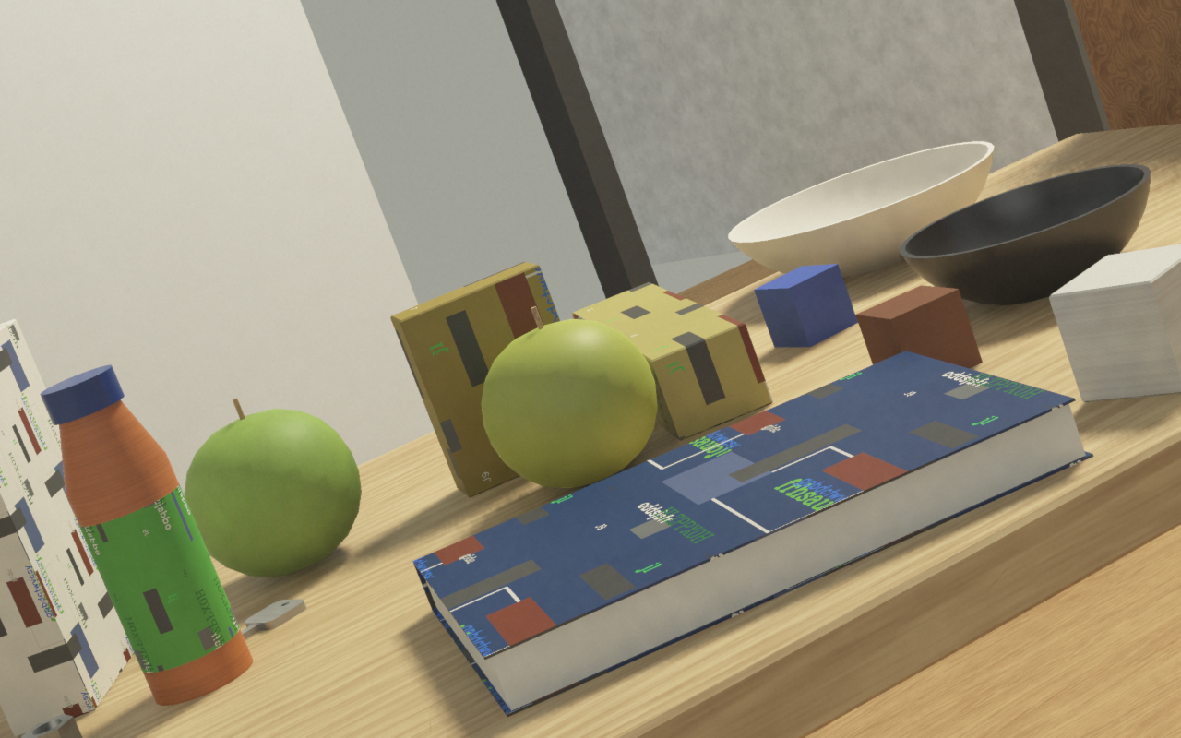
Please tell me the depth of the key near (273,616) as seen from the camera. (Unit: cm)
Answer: 87.7 centimeters from the camera.
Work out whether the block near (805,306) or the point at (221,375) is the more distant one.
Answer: That's the point at (221,375).
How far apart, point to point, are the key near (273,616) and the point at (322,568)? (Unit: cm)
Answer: Around 6.7 centimeters.
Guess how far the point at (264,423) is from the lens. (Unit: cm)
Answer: 93.2 centimeters, roughly.
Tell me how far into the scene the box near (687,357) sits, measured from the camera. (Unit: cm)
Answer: It's about 92.5 centimeters away.
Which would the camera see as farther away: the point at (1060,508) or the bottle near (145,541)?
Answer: It would be the bottle near (145,541).
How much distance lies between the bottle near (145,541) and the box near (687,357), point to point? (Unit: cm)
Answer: Best guess: 26.1 centimeters.
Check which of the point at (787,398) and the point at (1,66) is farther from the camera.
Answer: The point at (1,66), it's more distant.
